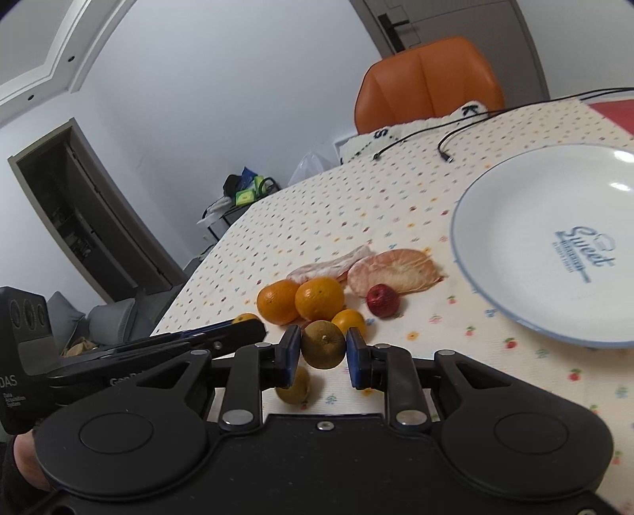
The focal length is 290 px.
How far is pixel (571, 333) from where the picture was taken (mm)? approximately 98 mm
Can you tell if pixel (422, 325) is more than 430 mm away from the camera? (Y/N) N
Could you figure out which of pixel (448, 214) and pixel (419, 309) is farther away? pixel (448, 214)
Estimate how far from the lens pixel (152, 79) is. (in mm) approximately 1600 mm
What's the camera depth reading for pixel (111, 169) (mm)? approximately 2243 mm
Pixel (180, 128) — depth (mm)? approximately 1854 mm
